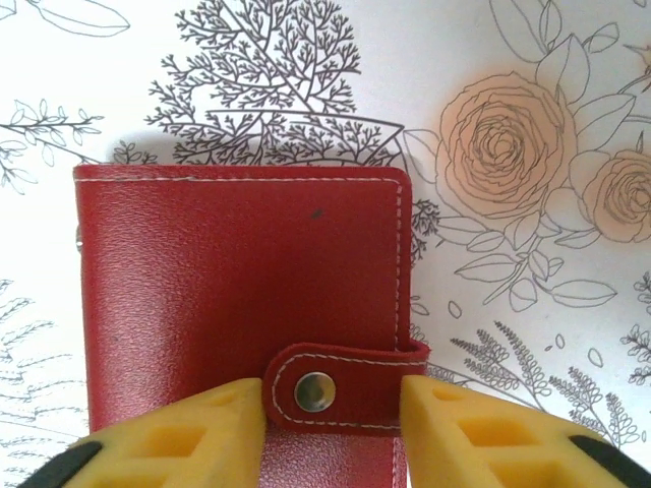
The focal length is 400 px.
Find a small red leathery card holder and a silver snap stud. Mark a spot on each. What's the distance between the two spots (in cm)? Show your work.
Small red leathery card holder: at (234, 275), depth ≈ 8.8 cm
Silver snap stud: at (315, 392), depth ≈ 8.7 cm
Difference across the image ≈ 3.1 cm
Depth difference = 8.8 - 8.7 = 0.1 cm
Straight-line distance = √(difference across the image² + depth difference²) = √(3.1² + 0.1²) = 3.1 cm
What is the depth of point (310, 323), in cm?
9.0
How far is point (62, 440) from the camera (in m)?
0.10
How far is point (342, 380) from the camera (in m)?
0.09
